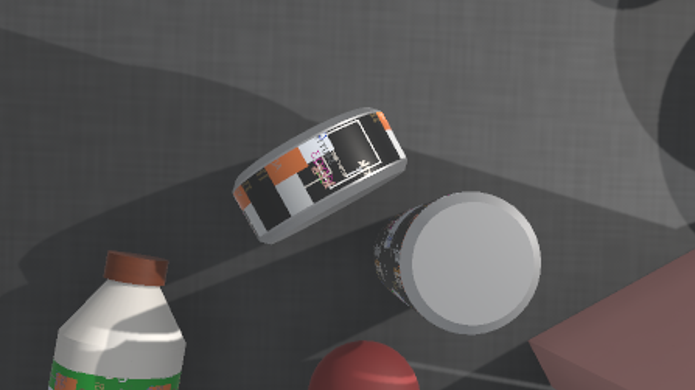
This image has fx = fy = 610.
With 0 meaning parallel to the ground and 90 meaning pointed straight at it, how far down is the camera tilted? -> 85°
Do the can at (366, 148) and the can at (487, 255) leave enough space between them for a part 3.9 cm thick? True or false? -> false
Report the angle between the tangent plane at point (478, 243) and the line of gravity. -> 90°
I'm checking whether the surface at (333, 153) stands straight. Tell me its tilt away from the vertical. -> 79°
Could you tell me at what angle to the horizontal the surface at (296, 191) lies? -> 20°
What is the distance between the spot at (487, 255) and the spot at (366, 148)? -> 8.3 cm
